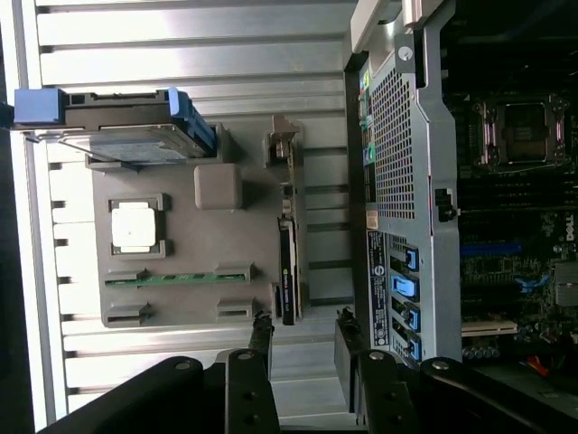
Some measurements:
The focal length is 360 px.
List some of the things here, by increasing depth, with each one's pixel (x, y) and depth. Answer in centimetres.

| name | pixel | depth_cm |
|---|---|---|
| gray square block | [219, 186] | 22.8 |
| green RAM stick | [197, 278] | 35.0 |
| black computer motherboard | [512, 99] | 35.7 |

